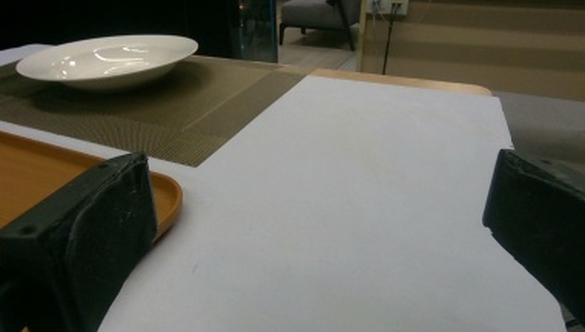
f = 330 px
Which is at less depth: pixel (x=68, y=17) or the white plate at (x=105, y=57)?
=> Pretty sure it's the white plate at (x=105, y=57).
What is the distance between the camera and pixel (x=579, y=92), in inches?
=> That's 51.2 in.
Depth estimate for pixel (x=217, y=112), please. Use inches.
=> Estimated at 14.1 in.
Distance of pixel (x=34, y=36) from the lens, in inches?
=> It's roughly 42.3 in from the lens.
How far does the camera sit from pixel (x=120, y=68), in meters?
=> It's about 0.478 m away.
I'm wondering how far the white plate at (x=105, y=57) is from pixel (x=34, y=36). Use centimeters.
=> Around 84.6 cm, point to point.
